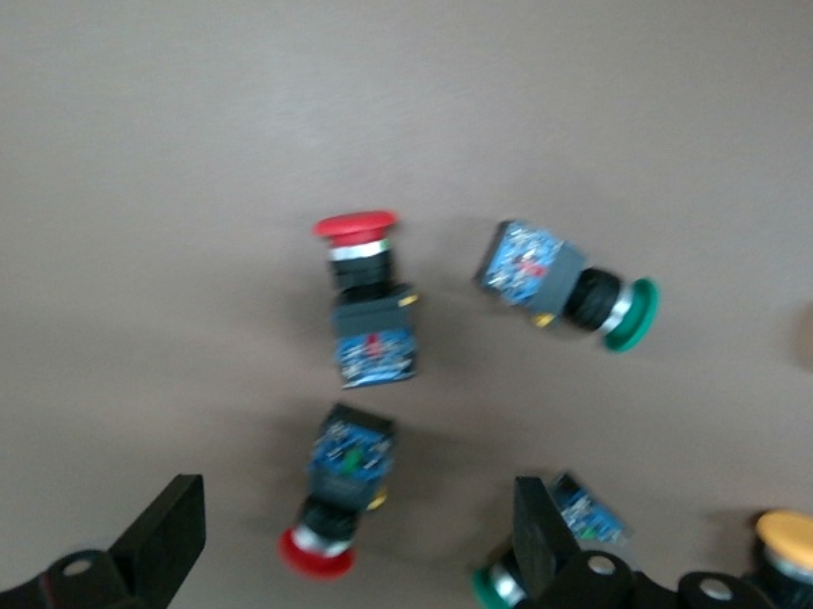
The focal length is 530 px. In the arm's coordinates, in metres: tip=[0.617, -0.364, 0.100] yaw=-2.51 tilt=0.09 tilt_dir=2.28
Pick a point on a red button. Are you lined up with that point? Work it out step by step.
Red button: at (360, 228)
Where the gripper would land: (370, 389)
Error right in the picture ≈ -0.002 m
Error up in the picture ≈ 0.076 m
Picture right, in the arm's axes = (cos(yaw), sin(yaw)) = (cos(-2.51), sin(-2.51)) = (-0.807, -0.590)
Picture up, in the arm's axes = (-sin(yaw), cos(yaw)) = (0.590, -0.807)
Move = error right × picture right + error up × picture up = -0.002 × (-0.807, -0.590) + 0.076 × (0.590, -0.807) = (0.046, -0.060) m
New position = tip + move = (0.617, -0.364) + (0.046, -0.060) = (0.663, -0.424) m
Length of the move = √(0.046² + (-0.060)²) = 0.076 m
Lined up (within 0.02 m)? 0.076 ≥ 0.02, so no
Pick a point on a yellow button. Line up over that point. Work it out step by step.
Yellow button: at (789, 533)
Where the gripper would land: (370, 389)
Error right in the picture ≈ 0.216 m
Error up in the picture ≈ -0.089 m
Picture right, in the arm's axes = (cos(yaw), sin(yaw)) = (cos(-2.51), sin(-2.51)) = (-0.807, -0.590)
Picture up, in the arm's axes = (-sin(yaw), cos(yaw)) = (0.590, -0.807)
Move = error right × picture right + error up × picture up = 0.216 × (-0.807, -0.590) + (-0.089) × (0.590, -0.807) = (-0.227, -0.056) m
New position = tip + move = (0.617, -0.364) + (-0.227, -0.056) = (0.390, -0.420) m
Length of the move = √((-0.227)² + (-0.056)²) = 0.234 m
Already lined up (within 0.02 m)? 0.234 ≥ 0.02, so no
